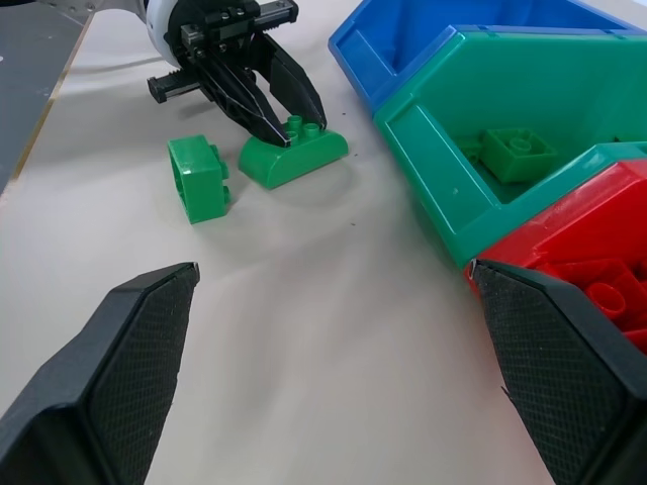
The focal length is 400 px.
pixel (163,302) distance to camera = 7.9 centimetres.
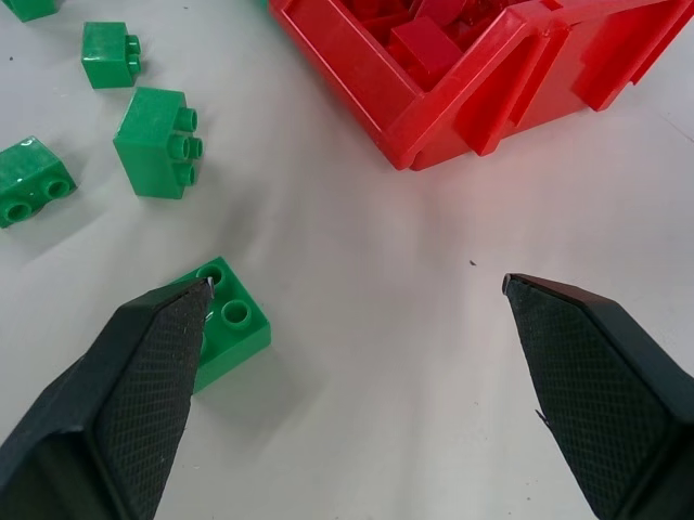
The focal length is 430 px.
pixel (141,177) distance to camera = 18.0 centimetres.
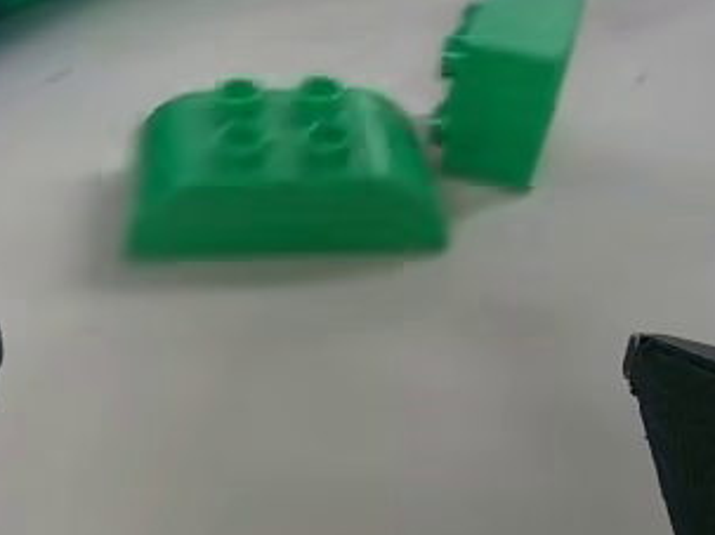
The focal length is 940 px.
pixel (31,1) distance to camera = 24.8 centimetres.
